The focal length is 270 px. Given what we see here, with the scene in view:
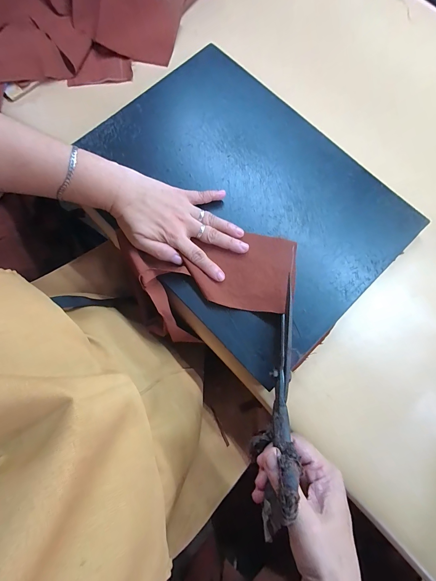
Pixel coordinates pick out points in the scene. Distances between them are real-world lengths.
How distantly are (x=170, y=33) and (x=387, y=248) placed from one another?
0.458 m

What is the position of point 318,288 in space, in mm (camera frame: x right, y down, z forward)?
(121, -3, 326)

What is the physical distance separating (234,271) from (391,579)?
1.916ft

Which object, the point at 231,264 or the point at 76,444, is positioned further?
the point at 231,264

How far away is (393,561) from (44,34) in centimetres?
101.6

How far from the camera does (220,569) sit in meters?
0.488

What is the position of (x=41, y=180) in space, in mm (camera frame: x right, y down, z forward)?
(-177, -111, 264)

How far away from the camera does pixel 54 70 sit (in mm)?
387

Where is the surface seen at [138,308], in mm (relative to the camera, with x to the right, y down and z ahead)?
(-119, 26, 399)

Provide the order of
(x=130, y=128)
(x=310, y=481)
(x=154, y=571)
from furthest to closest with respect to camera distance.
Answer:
1. (x=130, y=128)
2. (x=310, y=481)
3. (x=154, y=571)

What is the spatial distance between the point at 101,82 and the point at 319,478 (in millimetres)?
575

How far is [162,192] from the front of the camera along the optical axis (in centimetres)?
31.0

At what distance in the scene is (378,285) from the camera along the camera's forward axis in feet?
1.148

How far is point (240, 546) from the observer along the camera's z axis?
1.867ft

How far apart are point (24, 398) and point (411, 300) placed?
410 mm

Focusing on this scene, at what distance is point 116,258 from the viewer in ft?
1.499

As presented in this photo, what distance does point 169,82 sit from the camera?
1.249ft

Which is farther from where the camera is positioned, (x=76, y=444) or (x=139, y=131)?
(x=139, y=131)

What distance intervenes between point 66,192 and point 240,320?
23.6 cm

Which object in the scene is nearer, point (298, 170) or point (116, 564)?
point (116, 564)

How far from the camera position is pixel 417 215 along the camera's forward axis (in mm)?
337

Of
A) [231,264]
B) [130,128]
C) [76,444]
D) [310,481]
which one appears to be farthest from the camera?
[130,128]

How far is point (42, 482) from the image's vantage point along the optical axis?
0.384 ft
